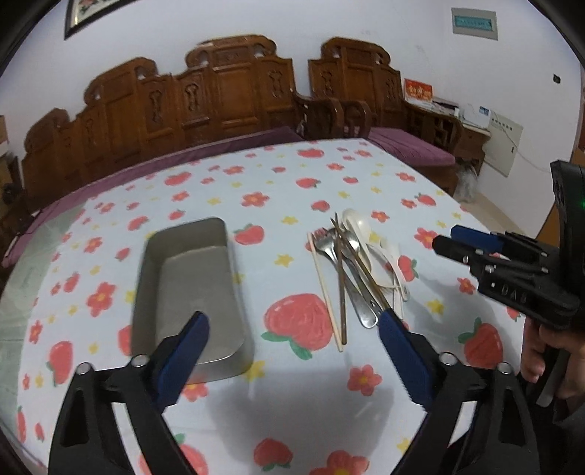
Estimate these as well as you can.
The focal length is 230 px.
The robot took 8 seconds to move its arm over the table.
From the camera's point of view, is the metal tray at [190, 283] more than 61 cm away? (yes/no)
No.
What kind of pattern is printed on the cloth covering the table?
The cloth has a print of red fruit or flower-like motifs on a white background.
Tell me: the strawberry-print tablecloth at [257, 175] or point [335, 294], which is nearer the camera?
Point [335, 294].
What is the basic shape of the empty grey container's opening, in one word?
Rectangular
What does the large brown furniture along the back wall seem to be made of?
It seems to be made of wood.
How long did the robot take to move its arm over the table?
It took 8 seconds.
